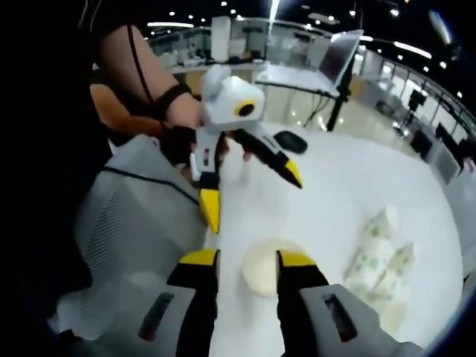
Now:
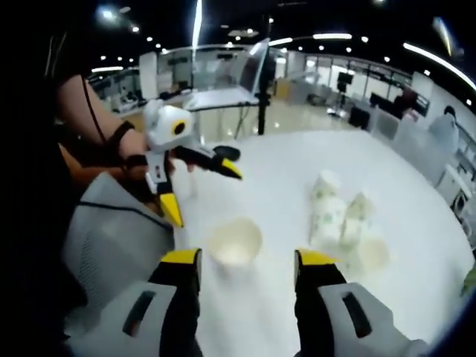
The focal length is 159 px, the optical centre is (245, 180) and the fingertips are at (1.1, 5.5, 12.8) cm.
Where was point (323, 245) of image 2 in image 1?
[355, 287]
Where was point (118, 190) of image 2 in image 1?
[157, 157]
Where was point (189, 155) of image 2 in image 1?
[249, 142]
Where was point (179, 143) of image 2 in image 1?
[241, 126]
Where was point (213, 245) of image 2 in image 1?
[246, 261]
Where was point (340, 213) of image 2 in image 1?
[385, 261]
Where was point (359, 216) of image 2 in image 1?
[397, 269]
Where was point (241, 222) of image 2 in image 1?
[283, 244]
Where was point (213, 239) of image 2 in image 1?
[247, 254]
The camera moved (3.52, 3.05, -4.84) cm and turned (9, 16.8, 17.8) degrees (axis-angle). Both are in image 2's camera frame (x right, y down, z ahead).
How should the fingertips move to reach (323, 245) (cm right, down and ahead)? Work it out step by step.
Same point in image 1: (355, 287)
Lens distortion: too large to triangulate
Estimated depth ≈ 24.5 cm
Right of the camera ≈ 14.2 cm
Down from the camera ≈ 11.8 cm
From the fingertips = (right, down, depth) - fingertips = (14.2, 11.8, 24.5) - (1.1, 5.5, 12.8) = (13.1, 6.3, 11.7) cm
Would the fingertips close on that exact spot? no
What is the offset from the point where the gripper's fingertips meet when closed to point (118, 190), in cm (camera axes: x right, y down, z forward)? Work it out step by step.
Same point in image 1: (157, 157)
Lens distortion: too large to triangulate
Estimated depth ≈ 21.3 cm
Right of the camera ≈ -22.4 cm
Down from the camera ≈ 1.6 cm
From the fingertips = (right, down, depth) - fingertips = (-22.4, 1.6, 21.3) - (1.1, 5.5, 12.8) = (-23.5, -3.9, 8.5) cm
Would the fingertips close on that exact spot? no
